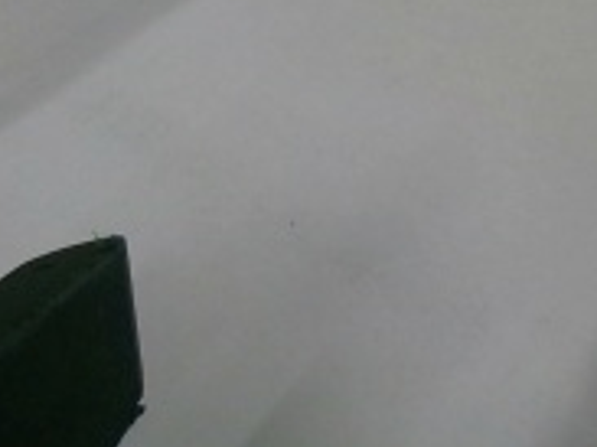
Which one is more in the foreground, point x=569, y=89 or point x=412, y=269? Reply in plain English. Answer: Point x=412, y=269, by the look of it.
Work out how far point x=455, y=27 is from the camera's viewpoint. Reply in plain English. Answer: It's 0.192 meters away.
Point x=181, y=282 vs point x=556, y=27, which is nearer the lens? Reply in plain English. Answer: The closer one is point x=181, y=282.
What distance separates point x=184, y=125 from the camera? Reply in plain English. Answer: It's about 0.169 meters away.
